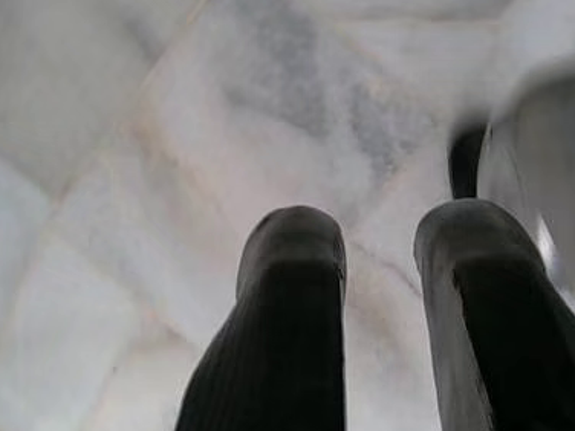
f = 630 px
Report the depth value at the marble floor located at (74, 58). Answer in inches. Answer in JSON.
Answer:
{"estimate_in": 26.4}
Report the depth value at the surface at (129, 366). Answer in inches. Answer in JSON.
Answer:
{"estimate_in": 28.2}
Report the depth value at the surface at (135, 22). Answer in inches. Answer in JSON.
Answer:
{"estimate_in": 25.5}
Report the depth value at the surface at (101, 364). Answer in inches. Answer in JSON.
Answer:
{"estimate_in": 28.5}
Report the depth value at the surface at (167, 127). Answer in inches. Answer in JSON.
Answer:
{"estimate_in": 25.9}
